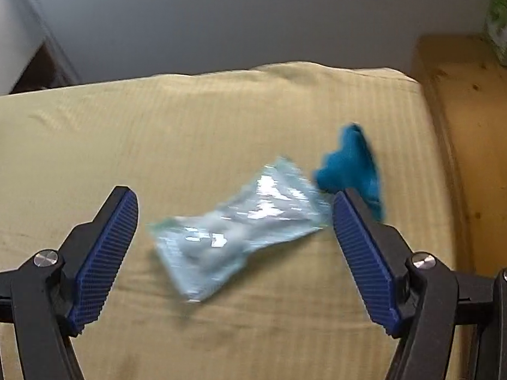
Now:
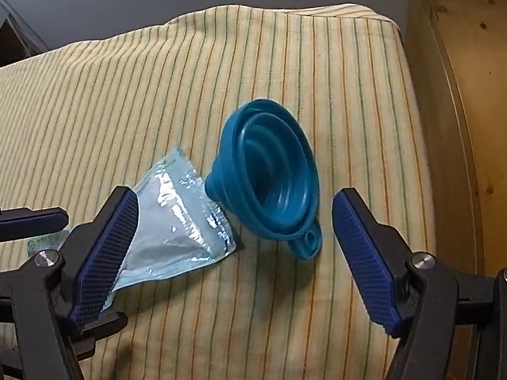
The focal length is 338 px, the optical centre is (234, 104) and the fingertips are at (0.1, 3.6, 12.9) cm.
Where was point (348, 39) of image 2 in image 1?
[391, 93]
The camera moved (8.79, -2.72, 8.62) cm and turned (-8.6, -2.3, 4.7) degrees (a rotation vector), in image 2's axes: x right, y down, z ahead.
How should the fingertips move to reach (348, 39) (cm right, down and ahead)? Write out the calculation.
Match in image 1: (391, 93)
Lens distortion: too large to triangulate
Depth by eye ≈ 20.5 cm
Right of the camera ≈ 7.3 cm
Down from the camera ≈ -4.2 cm
From the fingertips = (right, down, depth) - fingertips = (7.3, -4.2, 20.5) - (0.1, 3.6, 12.9) = (7.2, -7.8, 7.6) cm
Between the fingers? no
